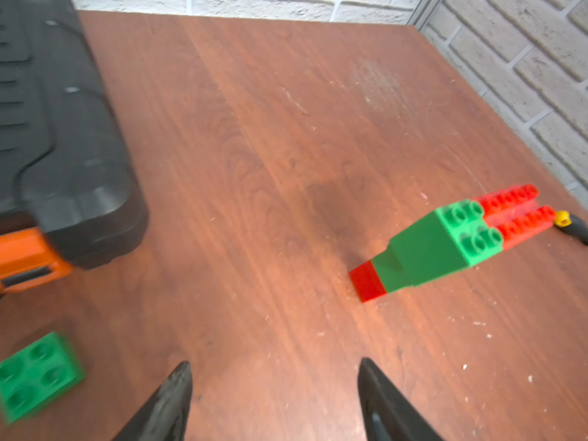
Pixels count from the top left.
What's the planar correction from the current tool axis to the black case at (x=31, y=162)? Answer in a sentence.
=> It's 137 millimetres to the left and 56 millimetres up in the gripper's frame.
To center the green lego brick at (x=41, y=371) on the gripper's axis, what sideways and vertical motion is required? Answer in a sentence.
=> The gripper should go 140 millimetres to the left and 49 millimetres down.
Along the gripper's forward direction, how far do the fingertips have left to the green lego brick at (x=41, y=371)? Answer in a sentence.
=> Along the tool axis, the green lego brick at (x=41, y=371) sits beyond the tool tip by 32 millimetres.
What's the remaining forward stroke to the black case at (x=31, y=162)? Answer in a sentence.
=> The fingertips would come level with the black case after a forward move of 76 millimetres.
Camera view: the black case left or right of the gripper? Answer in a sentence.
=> To reach the black case, the hand has to go left.
